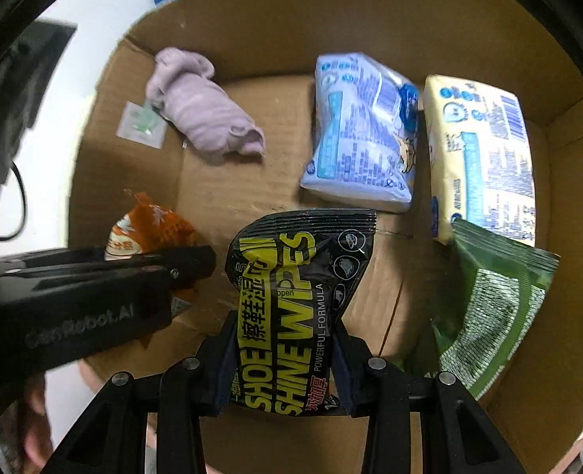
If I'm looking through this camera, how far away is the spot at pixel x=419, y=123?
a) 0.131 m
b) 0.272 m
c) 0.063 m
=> a
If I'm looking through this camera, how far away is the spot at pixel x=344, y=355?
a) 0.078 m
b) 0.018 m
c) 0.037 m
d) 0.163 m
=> a
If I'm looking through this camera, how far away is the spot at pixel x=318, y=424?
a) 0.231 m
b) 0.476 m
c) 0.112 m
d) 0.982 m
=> c
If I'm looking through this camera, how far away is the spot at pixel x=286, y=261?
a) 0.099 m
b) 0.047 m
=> a
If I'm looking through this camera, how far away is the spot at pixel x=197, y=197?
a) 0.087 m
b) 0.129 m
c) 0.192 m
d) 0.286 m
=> c
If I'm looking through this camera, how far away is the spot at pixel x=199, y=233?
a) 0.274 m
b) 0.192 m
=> b
